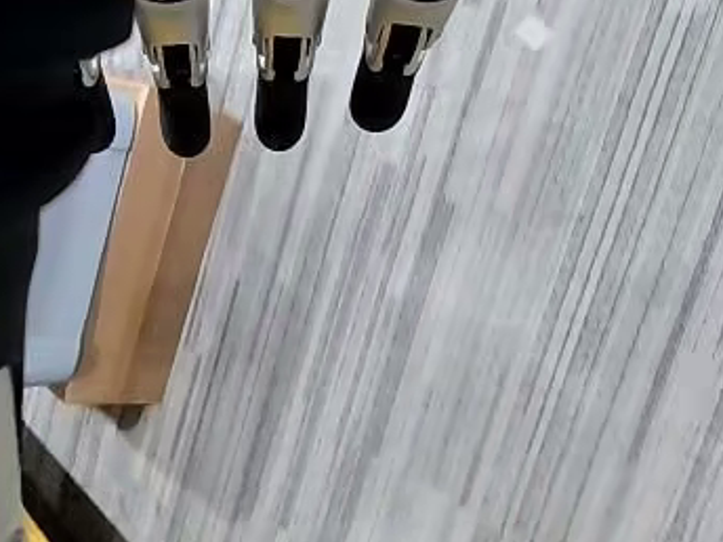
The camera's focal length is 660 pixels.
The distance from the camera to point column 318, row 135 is 79 centimetres.
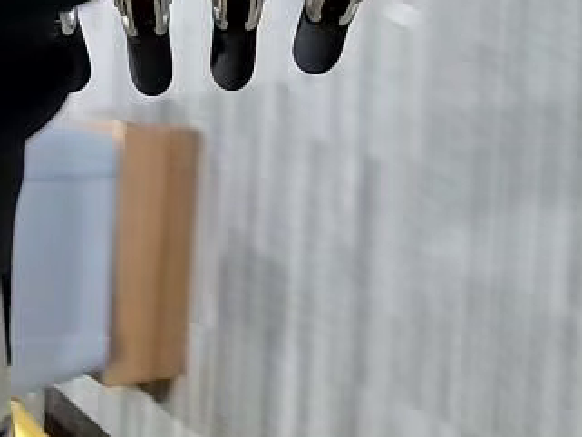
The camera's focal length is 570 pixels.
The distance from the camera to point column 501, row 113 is 59 centimetres.
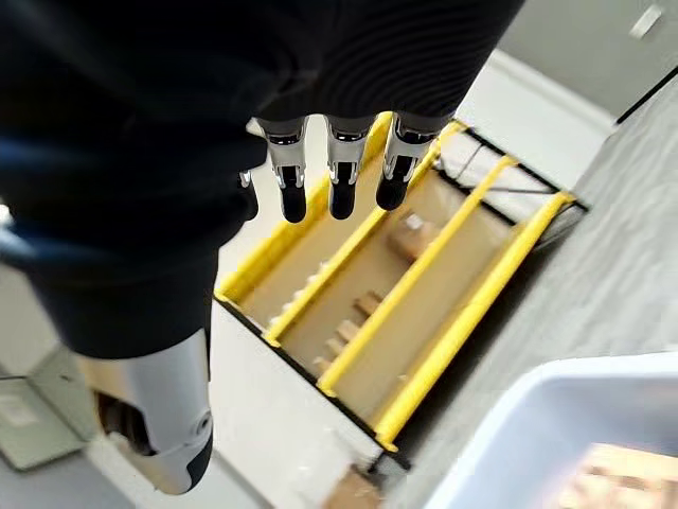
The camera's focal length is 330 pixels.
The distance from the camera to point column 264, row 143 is 7 centimetres.
